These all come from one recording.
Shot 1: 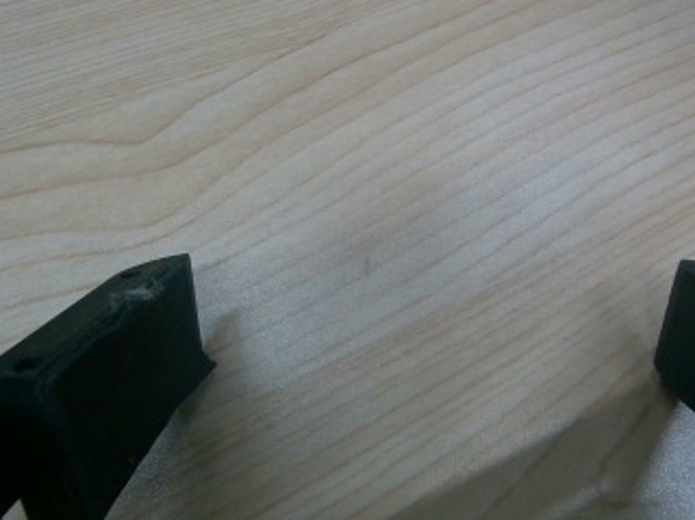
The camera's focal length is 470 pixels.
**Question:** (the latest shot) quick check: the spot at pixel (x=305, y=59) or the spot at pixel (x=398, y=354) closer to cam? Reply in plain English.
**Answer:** Looks like the spot at pixel (x=398, y=354).

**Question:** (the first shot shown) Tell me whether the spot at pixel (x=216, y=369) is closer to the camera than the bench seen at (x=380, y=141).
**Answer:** Yes

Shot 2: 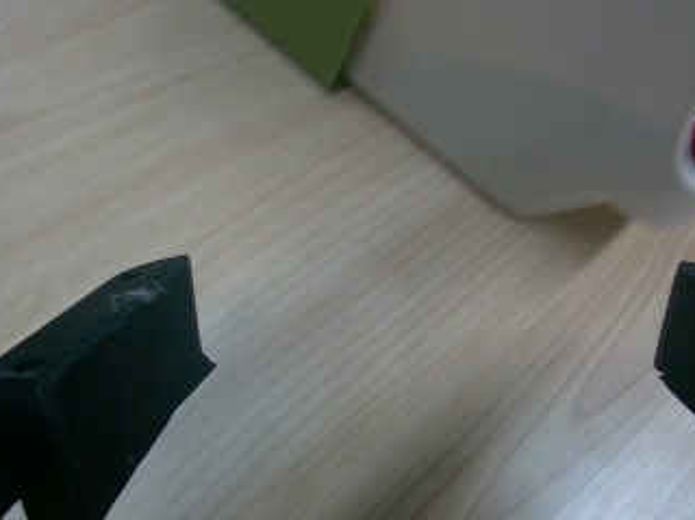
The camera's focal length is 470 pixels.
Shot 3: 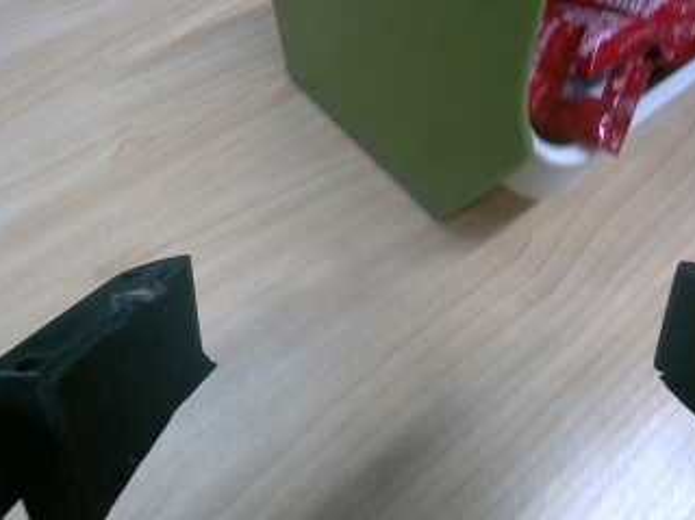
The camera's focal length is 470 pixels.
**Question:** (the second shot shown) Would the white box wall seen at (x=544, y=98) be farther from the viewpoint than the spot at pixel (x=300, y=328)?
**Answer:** No

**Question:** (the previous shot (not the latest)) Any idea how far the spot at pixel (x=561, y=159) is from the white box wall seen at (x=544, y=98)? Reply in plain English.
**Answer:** approx 1.9 cm

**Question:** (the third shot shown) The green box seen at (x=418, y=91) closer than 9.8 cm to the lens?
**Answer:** No

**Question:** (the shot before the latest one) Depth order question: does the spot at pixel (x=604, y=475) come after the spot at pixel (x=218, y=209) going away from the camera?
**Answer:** No

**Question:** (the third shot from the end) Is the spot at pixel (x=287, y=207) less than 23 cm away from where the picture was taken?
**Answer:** Yes

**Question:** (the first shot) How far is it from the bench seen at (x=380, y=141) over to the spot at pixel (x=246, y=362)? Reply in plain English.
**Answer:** About 6.3 cm, straight-line.

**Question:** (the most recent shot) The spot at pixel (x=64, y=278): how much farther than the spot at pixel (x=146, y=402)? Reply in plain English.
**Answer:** By about 12.2 cm.

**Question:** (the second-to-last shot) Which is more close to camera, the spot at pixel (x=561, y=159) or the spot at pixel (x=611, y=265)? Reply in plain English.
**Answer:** The spot at pixel (x=561, y=159) is closer.

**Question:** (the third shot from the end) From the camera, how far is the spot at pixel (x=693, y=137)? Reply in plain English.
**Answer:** Estimated at 11.5 cm.

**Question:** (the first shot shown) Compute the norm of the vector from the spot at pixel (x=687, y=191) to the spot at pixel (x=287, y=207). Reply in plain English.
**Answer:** Roughly 9.7 cm.

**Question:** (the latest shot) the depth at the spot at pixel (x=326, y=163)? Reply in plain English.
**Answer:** 21.9 cm from the camera.

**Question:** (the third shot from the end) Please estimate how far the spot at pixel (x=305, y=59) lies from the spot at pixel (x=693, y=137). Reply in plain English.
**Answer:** Around 10.6 cm.

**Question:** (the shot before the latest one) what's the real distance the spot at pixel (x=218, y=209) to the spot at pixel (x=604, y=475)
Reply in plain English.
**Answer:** They're about 15.5 cm apart.

